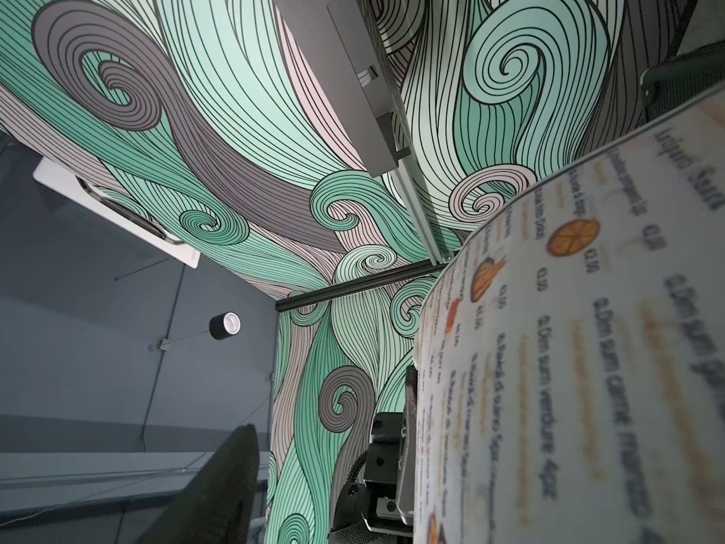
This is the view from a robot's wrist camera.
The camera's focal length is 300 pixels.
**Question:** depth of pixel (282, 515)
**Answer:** Estimated at 31.4 inches.

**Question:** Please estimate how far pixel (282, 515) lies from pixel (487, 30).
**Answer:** They're about 41.1 inches apart.

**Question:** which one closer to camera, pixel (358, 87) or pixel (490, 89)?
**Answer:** That would be pixel (358, 87).

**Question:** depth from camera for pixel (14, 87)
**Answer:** 16.1 inches.

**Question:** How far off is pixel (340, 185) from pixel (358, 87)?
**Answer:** My estimate is 13.0 inches.

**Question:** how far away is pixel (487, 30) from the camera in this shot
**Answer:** It's 16.0 inches away.

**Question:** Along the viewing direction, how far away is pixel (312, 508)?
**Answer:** About 29.9 inches.

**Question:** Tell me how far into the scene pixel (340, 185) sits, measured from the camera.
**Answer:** The camera is 24.5 inches from pixel (340, 185).

